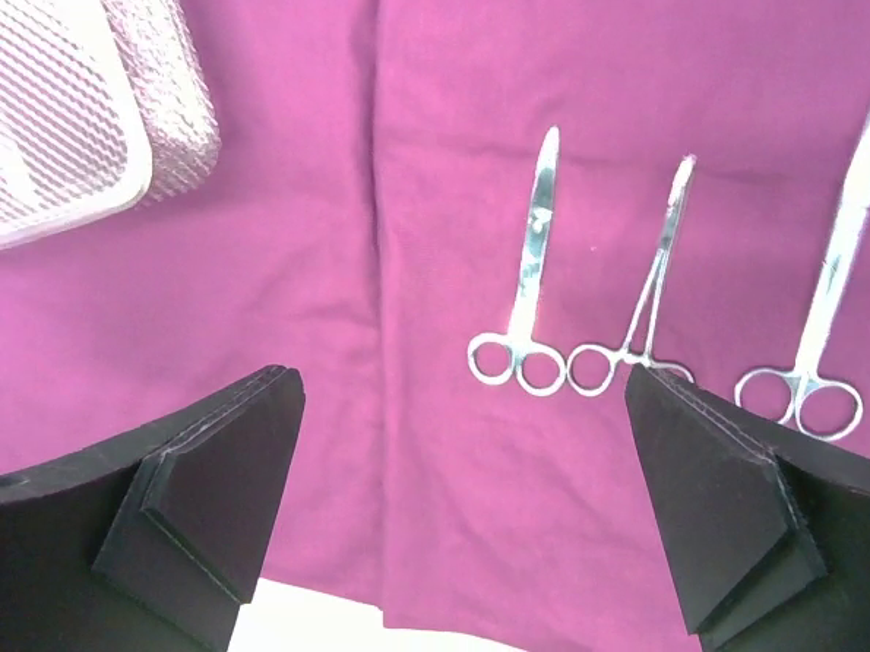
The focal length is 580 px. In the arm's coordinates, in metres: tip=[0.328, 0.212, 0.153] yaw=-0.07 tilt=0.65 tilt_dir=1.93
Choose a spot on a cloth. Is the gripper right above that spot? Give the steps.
Cloth: pixel (391, 85)
Spot straight below the gripper: (547, 257)
Offset right in the image ≈ -0.082 m
Offset up in the image ≈ 0.080 m
Image right, in the arm's axes = (cos(yaw), sin(yaw)) = (cos(-0.07), sin(-0.07)) = (0.998, -0.070)
Image up, in the arm's axes = (-sin(yaw), cos(yaw)) = (0.070, 0.998)
Move = offset right * image right + offset up * image up = -0.082 * (0.998, -0.070) + 0.080 * (0.070, 0.998) = (-0.076, 0.086) m
New position = tip + move = (0.328, 0.212) + (-0.076, 0.086) = (0.252, 0.298) m
Length of the move = sqrt((-0.076)^2 + 0.086^2) = 0.115 m
Lined up (within 0.02 m)? 0.115 >= 0.02, so no
